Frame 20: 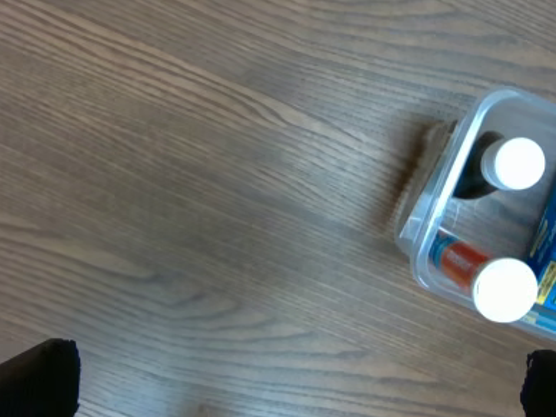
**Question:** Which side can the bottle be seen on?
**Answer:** Right.

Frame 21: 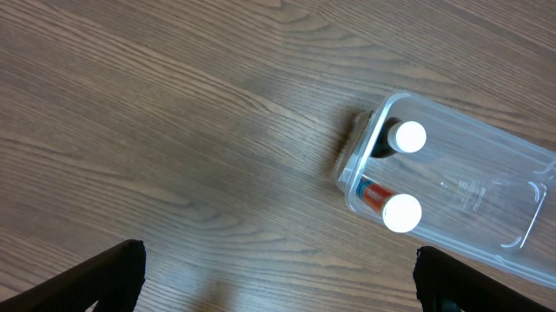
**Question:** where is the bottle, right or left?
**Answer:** Right.

